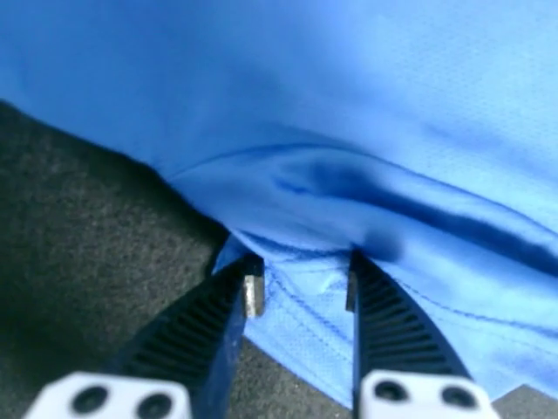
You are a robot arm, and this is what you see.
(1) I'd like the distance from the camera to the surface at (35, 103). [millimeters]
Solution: 111
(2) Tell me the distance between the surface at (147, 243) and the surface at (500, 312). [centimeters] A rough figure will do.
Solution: 12
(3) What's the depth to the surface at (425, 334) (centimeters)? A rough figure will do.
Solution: 9
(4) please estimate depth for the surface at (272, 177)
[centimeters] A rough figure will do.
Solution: 12
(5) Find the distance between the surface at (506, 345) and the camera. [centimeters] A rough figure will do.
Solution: 13
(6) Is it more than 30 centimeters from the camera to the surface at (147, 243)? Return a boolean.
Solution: False
